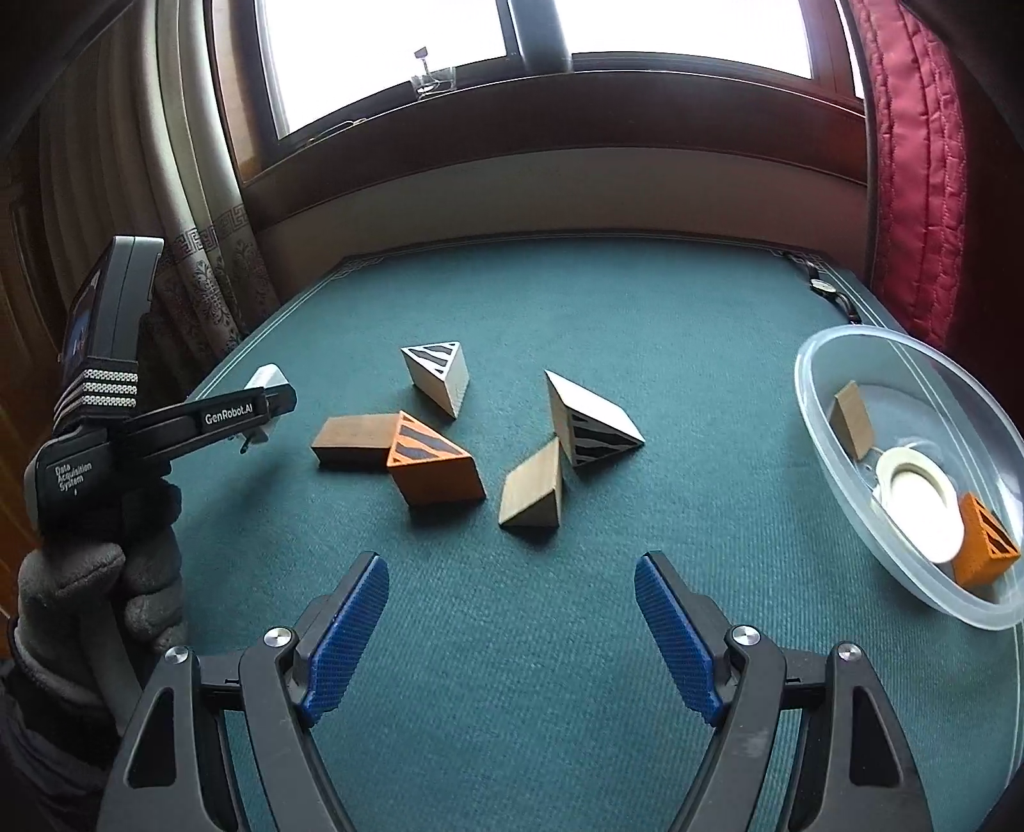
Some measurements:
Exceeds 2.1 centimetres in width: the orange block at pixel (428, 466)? yes
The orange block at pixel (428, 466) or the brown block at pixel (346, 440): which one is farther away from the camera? brown block
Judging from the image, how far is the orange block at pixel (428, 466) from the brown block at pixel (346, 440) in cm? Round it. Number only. 8
